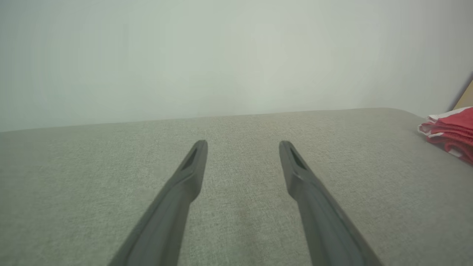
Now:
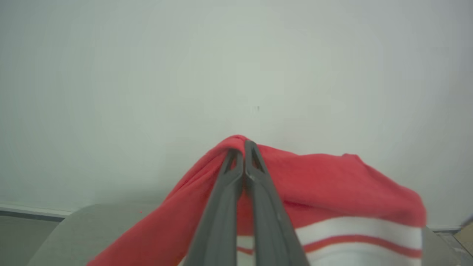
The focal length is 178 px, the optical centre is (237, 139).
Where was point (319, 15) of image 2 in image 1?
out of view
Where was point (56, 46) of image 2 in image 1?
out of view
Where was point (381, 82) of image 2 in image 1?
out of view
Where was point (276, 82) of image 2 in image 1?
out of view
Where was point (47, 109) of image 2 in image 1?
out of view
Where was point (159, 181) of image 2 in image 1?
[66, 106]
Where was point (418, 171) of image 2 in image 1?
[381, 57]
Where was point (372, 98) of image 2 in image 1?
out of view
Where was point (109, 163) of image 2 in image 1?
out of view
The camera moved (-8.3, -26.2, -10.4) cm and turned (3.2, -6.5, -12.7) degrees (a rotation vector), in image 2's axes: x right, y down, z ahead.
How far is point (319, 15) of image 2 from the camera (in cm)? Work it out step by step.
In image 1: out of view, so can't triangulate
Depth ≈ 37.8 cm
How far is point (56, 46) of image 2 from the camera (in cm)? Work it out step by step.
In image 1: out of view, so can't triangulate
Depth ≈ 34.4 cm
